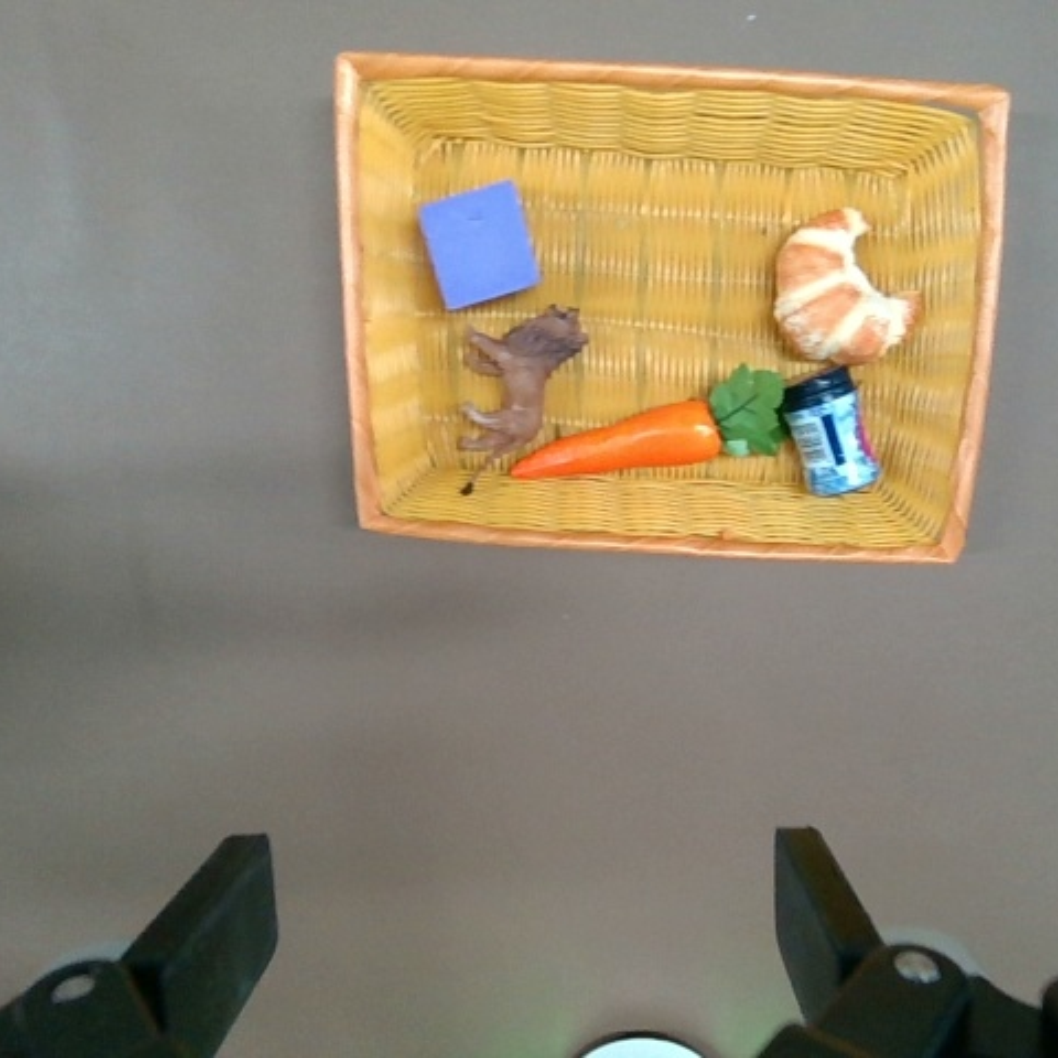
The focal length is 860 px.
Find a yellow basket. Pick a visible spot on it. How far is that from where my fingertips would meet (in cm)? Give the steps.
Where the fingertips would meet: at (528, 842), depth ~ 16.4 cm
Yellow basket: at (664, 177), depth ~ 56.0 cm
Forward = object depth - fingertip depth = 56.0 - 16.4 = 39.6 cm
Right of the fingertips ~ 6.3 cm
Down from the fingertips ~ -29.4 cm
Total distance = sqrt(forward**2 + right**2 + down**2) = sqrt(39.6**2 + 6.3**2 + (-29.4)**2) = 49.7 cm
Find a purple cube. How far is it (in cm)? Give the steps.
Location: (474, 230)
Edge pixels: (465, 192), (494, 296)
Apparent size = sqrt((494 - 465)**2 + (296 - 192)**2) = 108 px
Actual size ~ 6.2 cm
Depth = focal length * actual size / apparent size = 860 * 6.2 / 108 = 49.4 cm
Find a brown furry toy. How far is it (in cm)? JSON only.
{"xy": [519, 358], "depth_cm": 56.4}
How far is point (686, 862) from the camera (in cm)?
67.1
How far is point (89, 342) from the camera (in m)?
0.59
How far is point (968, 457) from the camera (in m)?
0.55
